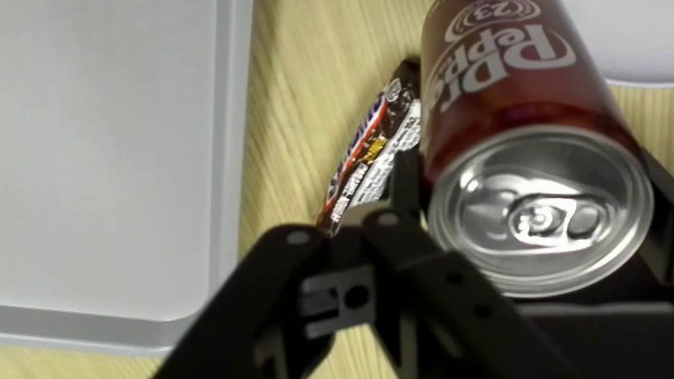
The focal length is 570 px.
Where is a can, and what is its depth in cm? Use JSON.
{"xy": [540, 207], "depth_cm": 14.0}
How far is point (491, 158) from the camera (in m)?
0.14
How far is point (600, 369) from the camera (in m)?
0.08
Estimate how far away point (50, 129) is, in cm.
30.9
